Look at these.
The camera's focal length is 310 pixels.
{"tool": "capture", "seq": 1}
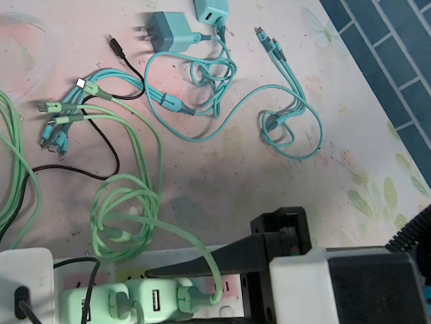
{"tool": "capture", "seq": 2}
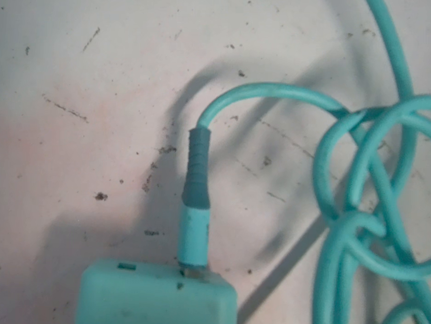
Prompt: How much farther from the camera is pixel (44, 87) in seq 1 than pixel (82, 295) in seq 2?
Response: 21.7 cm

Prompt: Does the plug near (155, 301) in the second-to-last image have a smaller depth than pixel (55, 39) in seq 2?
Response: no

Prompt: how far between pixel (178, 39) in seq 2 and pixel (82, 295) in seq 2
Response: about 8.3 cm

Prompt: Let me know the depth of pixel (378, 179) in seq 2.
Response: about 10.4 cm

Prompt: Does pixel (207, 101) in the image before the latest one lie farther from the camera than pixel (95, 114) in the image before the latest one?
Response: yes

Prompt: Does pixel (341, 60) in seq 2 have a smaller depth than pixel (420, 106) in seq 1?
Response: yes

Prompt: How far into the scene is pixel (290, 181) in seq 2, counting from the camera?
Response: about 11.0 cm

